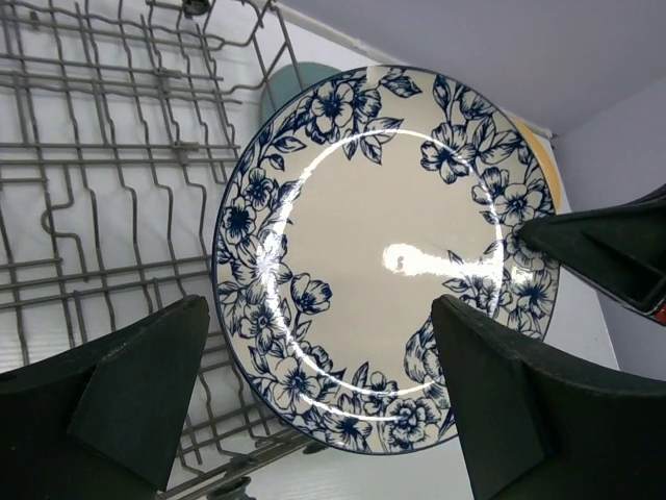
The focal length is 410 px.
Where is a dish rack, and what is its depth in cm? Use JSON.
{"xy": [130, 98], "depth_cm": 39.3}
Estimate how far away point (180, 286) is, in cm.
35.8
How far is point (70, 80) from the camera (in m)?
0.37
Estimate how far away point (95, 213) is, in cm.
32.3
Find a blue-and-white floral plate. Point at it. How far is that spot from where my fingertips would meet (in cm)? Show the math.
Where the fingertips would meet: at (319, 300), depth ≈ 14.9 cm
Blue-and-white floral plate: at (380, 198), depth ≈ 22.8 cm
Forward = object depth - fingertip depth = 22.8 - 14.9 = 7.9 cm
Right of the fingertips ≈ 3.1 cm
Down from the fingertips ≈ -4.8 cm
Straight-line distance = √(forward² + right² + down²) = √(7.9² + 3.1² + (-4.8)²) = 9.7 cm
